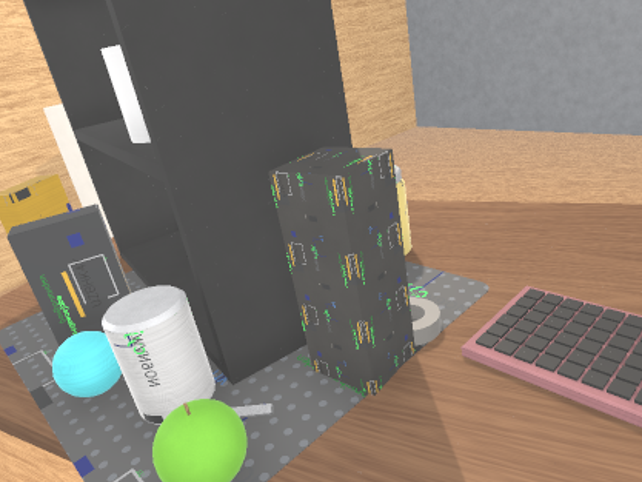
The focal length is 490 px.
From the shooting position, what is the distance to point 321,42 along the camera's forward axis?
1.462ft

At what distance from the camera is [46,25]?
707 millimetres

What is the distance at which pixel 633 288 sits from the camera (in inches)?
20.21

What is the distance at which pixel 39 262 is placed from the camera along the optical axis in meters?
0.502

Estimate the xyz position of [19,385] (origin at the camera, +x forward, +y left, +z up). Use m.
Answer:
(0.551, 0.340, -0.163)

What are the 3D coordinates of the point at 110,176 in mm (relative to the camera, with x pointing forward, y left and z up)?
(803, 346, 105)

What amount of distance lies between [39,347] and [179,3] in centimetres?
47.3

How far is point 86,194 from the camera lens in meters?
2.376

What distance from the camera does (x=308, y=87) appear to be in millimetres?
450

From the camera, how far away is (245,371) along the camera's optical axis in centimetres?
48.8

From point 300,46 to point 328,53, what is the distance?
0.030m

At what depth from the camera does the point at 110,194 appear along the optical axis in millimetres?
810

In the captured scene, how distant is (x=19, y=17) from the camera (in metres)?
2.370

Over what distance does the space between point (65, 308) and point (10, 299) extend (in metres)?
0.331

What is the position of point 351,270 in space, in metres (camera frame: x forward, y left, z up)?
(0.385, -0.024, -0.023)
